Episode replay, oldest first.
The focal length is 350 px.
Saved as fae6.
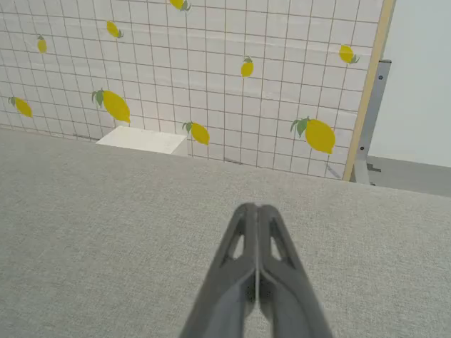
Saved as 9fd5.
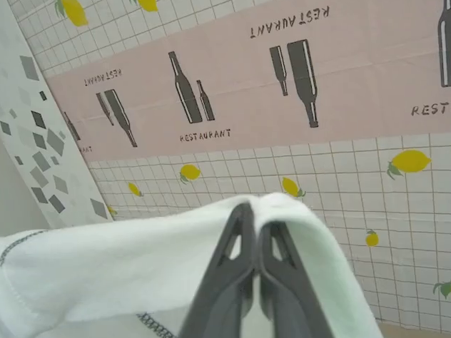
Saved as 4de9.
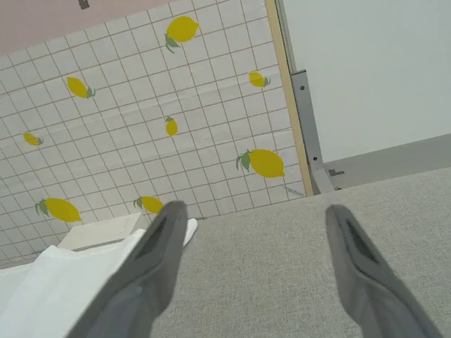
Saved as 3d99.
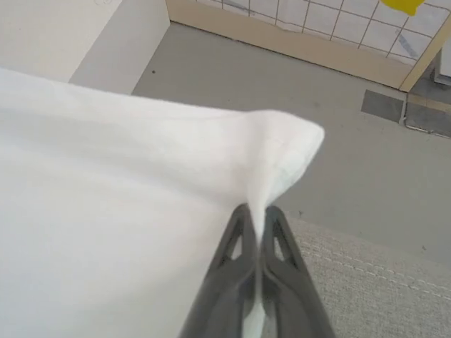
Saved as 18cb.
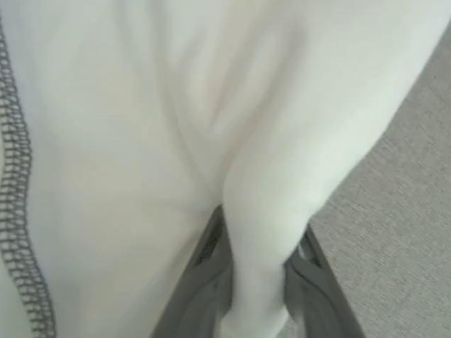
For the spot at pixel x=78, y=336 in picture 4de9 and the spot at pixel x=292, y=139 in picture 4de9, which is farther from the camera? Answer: The spot at pixel x=292, y=139 in picture 4de9.
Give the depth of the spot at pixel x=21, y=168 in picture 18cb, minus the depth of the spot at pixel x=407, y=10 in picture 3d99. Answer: -382 mm.
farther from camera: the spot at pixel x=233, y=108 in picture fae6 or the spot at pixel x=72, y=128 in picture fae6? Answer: The spot at pixel x=72, y=128 in picture fae6.
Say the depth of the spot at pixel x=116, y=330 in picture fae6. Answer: 244 mm.
